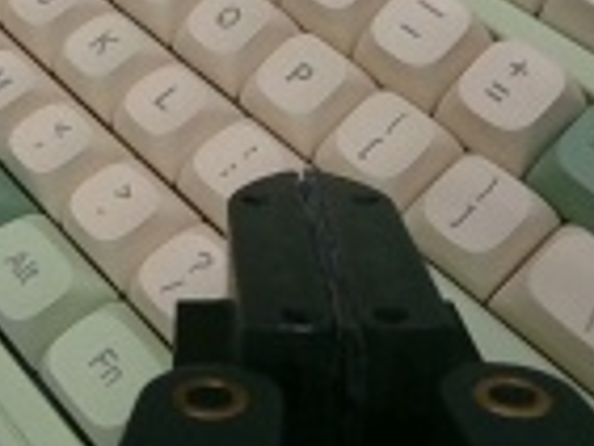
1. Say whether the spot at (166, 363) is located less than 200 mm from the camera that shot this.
yes
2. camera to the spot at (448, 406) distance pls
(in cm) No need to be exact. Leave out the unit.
7
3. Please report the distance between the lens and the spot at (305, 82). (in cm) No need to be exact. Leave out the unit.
15
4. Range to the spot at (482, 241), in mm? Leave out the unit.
137
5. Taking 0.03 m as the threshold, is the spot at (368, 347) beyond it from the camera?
yes
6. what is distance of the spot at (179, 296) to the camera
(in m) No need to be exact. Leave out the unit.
0.14
